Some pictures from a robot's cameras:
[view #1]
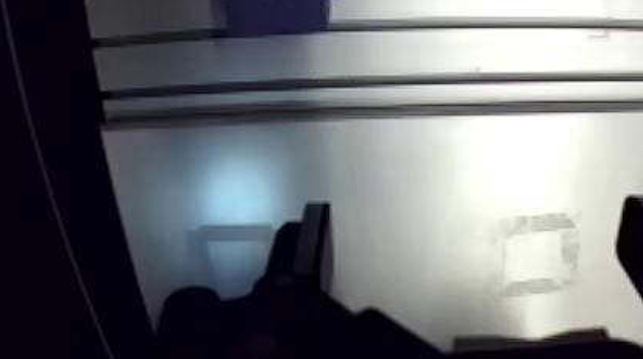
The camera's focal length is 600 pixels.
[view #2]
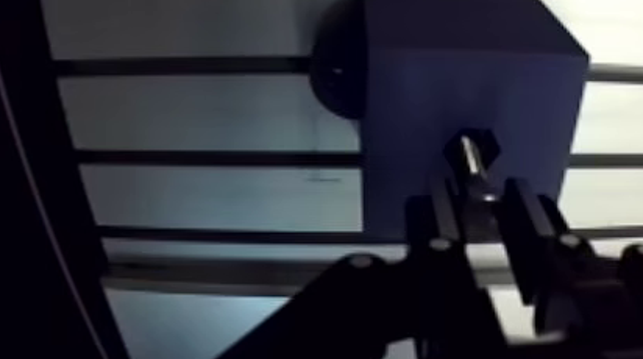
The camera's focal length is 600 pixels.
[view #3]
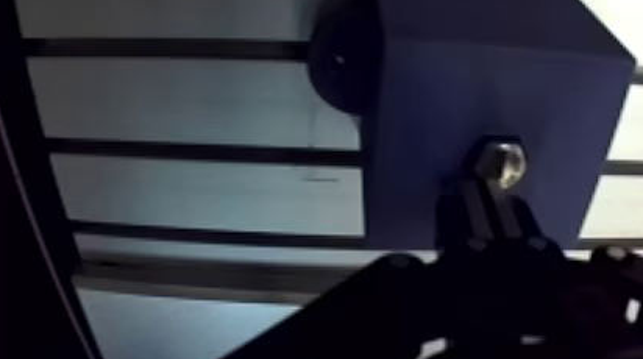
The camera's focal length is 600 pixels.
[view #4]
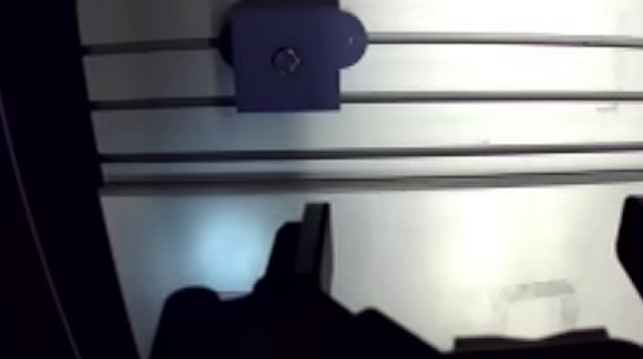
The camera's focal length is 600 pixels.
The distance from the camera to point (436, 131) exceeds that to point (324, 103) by 0.083 m.
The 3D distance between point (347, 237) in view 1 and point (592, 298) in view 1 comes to 0.282 m.
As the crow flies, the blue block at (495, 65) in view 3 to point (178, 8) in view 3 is 0.128 m.
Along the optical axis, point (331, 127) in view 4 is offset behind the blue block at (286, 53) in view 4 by 0.099 m.
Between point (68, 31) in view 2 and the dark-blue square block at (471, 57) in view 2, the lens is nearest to the dark-blue square block at (471, 57) in view 2.
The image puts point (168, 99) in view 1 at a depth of 0.537 m.
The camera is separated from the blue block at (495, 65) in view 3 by 0.158 m.
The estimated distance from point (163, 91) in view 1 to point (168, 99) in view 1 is 0.008 m.
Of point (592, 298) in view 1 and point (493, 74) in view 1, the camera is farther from point (592, 298) in view 1.
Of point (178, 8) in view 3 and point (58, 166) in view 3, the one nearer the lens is point (178, 8) in view 3.
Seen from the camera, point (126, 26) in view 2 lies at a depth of 0.256 m.
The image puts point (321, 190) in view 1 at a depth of 0.560 m.
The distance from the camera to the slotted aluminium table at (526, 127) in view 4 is 0.500 m.
